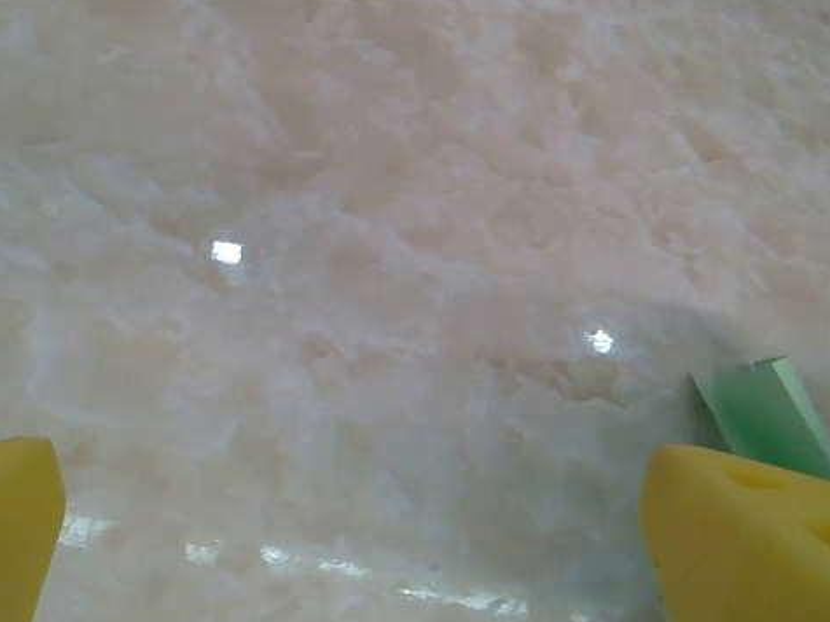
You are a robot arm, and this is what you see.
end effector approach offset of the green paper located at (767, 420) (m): 0.196
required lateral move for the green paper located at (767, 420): right
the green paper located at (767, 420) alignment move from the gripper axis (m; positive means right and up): 0.209, -0.166
